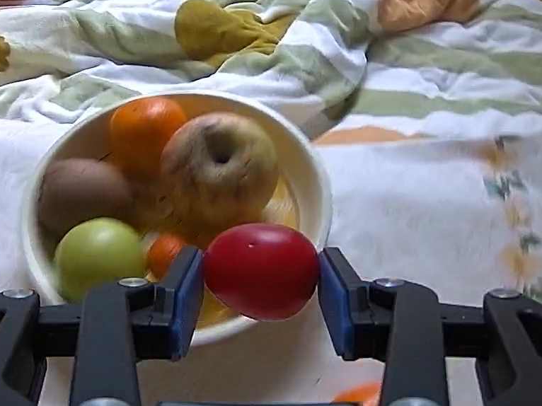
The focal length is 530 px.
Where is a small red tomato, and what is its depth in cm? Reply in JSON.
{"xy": [263, 269], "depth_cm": 12.8}
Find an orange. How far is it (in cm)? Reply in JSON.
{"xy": [141, 125], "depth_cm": 34.1}
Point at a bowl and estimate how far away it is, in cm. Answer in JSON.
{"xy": [86, 141], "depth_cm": 36.6}
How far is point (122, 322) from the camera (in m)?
0.082
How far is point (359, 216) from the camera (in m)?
0.348
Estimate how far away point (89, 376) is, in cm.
6.5
